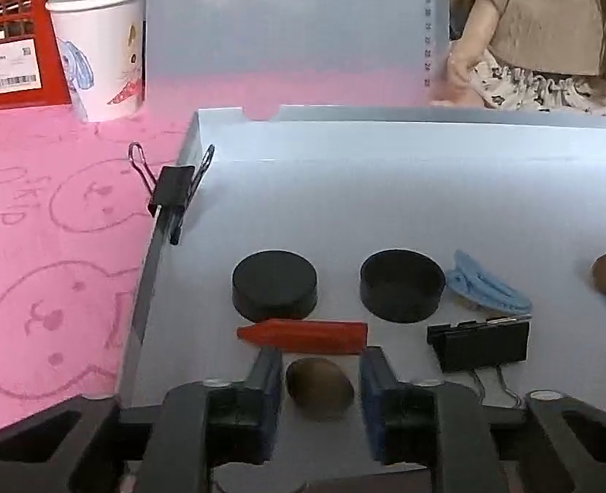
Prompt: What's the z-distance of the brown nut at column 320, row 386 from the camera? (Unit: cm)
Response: around 17.2 cm

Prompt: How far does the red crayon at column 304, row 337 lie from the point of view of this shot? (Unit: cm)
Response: around 19.1 cm

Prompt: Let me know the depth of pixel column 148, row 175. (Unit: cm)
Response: around 30.7 cm

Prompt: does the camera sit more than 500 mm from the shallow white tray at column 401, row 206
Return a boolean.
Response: false

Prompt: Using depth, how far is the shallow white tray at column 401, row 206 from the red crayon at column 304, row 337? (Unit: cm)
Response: around 11.0 cm

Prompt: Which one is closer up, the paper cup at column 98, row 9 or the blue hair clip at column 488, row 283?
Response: the blue hair clip

